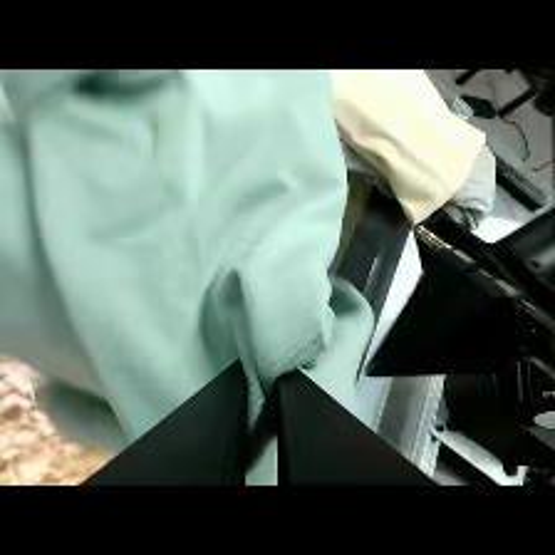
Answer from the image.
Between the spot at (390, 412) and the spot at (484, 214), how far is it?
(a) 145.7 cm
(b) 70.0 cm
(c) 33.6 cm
c
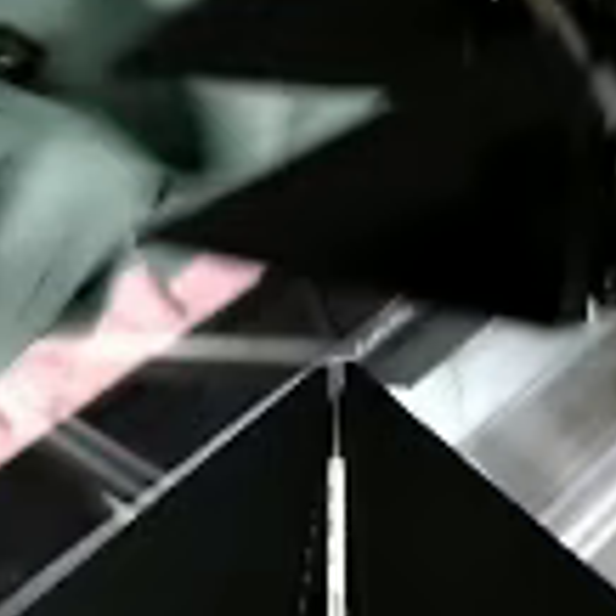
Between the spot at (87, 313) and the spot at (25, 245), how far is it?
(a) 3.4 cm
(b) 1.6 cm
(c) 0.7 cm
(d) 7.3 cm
a
